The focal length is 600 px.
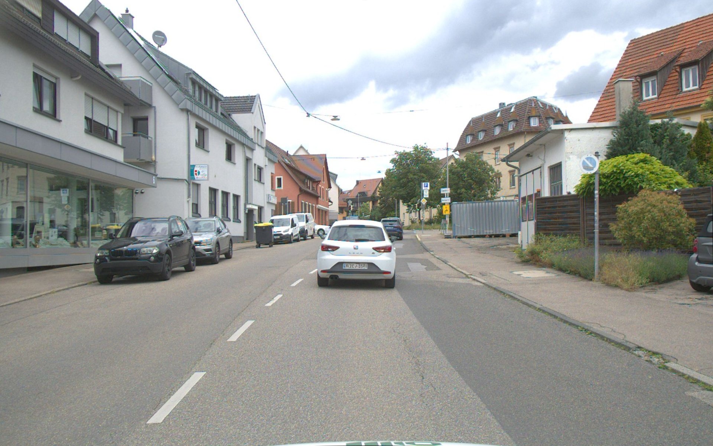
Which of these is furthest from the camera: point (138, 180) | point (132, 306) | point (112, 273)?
point (138, 180)

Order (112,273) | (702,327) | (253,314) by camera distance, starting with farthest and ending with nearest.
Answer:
(112,273), (253,314), (702,327)

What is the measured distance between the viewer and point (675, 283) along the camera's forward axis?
1258cm

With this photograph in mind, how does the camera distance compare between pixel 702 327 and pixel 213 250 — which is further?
pixel 213 250

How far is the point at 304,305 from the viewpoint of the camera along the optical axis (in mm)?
10526

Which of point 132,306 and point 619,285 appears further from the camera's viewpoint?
point 619,285

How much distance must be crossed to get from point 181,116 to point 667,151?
23159 millimetres

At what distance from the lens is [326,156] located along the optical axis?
254ft

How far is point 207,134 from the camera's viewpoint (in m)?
35.6

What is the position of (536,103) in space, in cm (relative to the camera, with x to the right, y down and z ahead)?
(2214, -1402, 7639)

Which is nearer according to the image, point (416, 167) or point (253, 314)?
point (253, 314)

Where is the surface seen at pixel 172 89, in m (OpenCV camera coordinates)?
(-9.96, -6.50, 31.56)

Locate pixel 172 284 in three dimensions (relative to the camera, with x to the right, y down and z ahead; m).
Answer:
(-4.54, 1.49, 14.37)

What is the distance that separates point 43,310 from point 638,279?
11.6 m

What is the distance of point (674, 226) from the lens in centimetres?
1385

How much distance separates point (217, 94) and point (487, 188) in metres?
38.8

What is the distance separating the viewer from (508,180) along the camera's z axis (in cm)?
7763

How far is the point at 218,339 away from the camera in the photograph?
765cm

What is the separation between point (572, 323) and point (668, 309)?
1773mm

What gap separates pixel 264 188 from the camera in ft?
159

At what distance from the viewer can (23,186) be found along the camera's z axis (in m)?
18.1

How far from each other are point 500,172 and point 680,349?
73967mm

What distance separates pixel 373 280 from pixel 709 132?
598 inches
